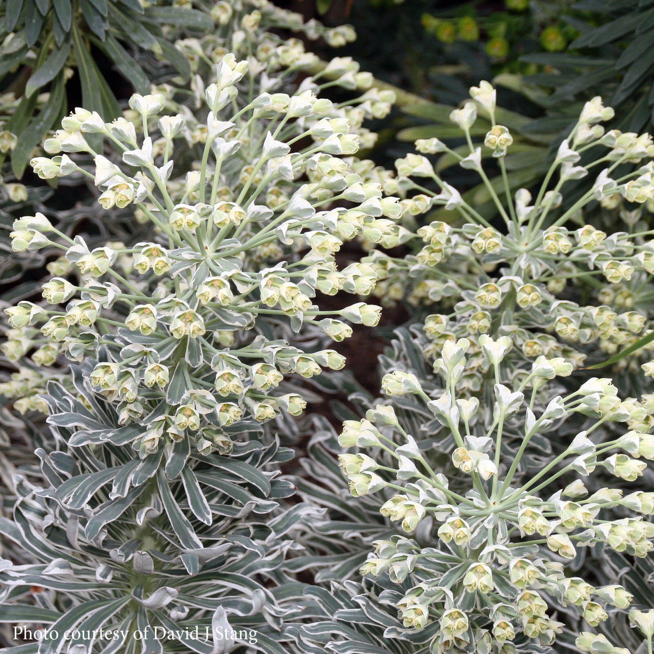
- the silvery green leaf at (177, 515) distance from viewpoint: 53.4 centimetres
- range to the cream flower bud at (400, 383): 52.0 centimetres
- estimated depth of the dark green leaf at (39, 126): 65.2 centimetres
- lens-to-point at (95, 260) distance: 48.8 centimetres
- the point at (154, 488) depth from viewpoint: 55.4 centimetres
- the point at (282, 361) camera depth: 51.7 centimetres
